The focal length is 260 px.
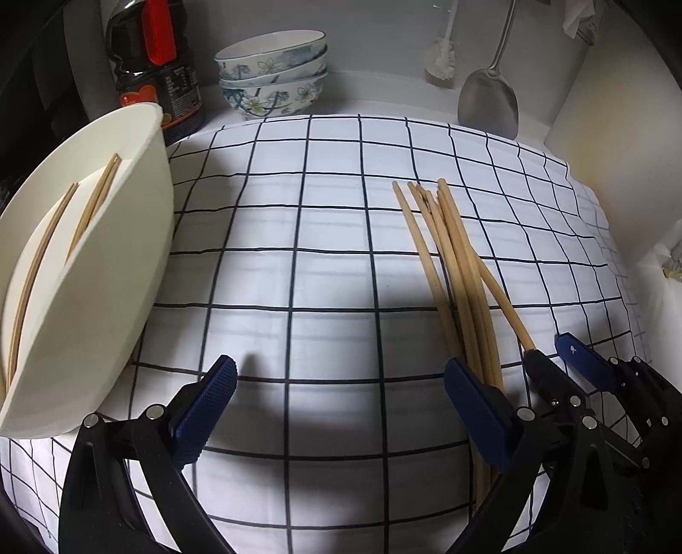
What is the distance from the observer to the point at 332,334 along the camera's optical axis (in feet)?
0.444

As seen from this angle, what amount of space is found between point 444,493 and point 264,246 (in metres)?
0.178

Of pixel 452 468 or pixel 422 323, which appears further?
pixel 422 323

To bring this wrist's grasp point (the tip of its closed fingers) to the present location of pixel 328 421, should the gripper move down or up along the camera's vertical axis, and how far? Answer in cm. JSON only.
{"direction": "down", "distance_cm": 3.0}

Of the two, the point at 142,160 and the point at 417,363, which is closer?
the point at 142,160

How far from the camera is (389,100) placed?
0.295m

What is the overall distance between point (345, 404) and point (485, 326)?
0.297 feet

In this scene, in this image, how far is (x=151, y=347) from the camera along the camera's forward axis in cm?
12.0

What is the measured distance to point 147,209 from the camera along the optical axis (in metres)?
0.100

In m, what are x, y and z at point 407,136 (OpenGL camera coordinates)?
(0.063, 0.141, -0.214)

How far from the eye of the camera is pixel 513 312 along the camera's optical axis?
145 millimetres

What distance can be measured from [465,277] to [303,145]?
0.557 ft

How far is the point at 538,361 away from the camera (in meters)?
0.118

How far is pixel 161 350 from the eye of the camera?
0.120 metres

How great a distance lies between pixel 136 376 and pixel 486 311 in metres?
0.211

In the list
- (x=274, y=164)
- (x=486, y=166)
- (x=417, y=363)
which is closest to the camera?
(x=417, y=363)

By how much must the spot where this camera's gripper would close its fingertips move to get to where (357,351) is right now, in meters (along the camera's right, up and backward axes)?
(0.009, 0.001, -0.001)

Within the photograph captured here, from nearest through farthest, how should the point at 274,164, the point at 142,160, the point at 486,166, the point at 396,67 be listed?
the point at 142,160 < the point at 274,164 < the point at 486,166 < the point at 396,67

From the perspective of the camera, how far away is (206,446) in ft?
0.324

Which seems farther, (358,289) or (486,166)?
(486,166)

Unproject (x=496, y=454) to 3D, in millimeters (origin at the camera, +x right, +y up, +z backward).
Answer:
(47, -51, -56)

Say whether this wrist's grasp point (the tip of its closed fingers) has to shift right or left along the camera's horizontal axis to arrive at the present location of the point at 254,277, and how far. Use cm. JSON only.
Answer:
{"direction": "left", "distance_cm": 5.1}

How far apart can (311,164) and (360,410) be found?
0.604 feet

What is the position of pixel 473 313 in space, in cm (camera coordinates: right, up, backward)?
(7.9, -1.7, -14.1)

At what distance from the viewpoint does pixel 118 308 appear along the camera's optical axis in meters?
0.088

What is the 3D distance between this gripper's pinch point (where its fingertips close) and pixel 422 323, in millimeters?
49

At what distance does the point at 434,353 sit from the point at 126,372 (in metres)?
0.181
